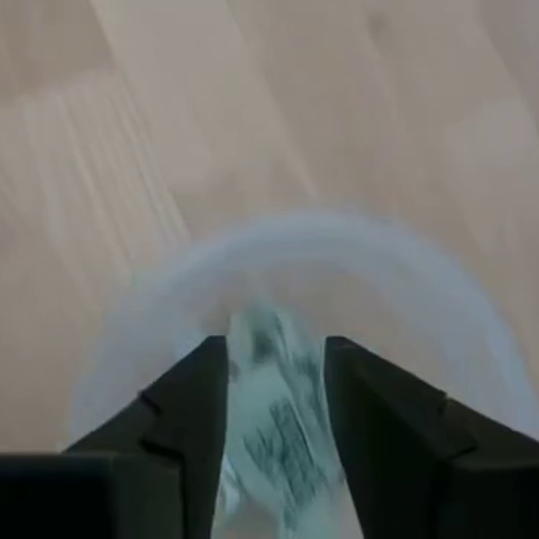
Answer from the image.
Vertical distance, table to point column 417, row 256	0 mm.
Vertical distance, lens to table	161 mm.
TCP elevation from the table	53 mm.
